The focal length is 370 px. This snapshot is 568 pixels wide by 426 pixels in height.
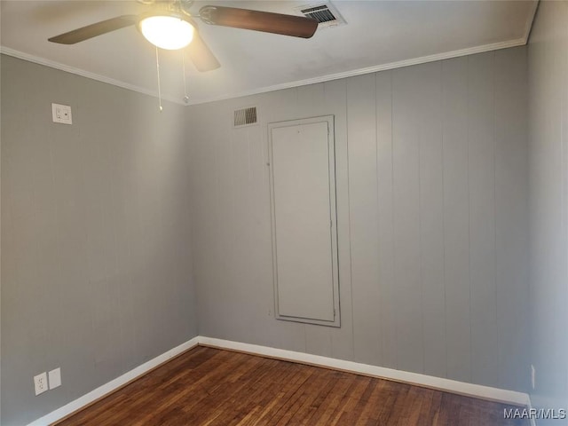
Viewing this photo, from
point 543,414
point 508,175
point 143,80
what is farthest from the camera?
point 143,80

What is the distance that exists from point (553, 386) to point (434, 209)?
1.33m

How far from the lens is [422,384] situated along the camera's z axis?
9.10 ft

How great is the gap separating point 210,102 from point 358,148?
1.52 metres

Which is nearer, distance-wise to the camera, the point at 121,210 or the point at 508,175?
the point at 508,175

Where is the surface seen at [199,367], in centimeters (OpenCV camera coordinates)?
(-73, 133, 322)

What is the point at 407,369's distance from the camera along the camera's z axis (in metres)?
2.84

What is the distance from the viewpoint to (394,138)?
280cm

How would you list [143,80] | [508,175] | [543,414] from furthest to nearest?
[143,80]
[508,175]
[543,414]

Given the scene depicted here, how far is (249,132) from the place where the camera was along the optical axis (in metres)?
3.37

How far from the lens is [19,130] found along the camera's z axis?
2328 millimetres

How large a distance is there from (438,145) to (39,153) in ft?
8.87

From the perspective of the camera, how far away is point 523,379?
97.9 inches

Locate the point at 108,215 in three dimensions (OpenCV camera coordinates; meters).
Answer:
(-1.35, 0.02, 2.89)

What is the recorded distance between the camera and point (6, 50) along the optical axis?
2.24 meters

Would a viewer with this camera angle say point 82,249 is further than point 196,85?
No

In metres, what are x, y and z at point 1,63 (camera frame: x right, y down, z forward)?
(-1.69, -0.89, 2.24)

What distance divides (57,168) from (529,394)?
3444 mm

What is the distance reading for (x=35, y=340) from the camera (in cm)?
239

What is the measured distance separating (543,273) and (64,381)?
9.82 feet

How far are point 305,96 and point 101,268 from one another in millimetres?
2103

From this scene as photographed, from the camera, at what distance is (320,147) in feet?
9.97

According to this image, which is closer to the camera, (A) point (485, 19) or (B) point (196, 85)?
(A) point (485, 19)
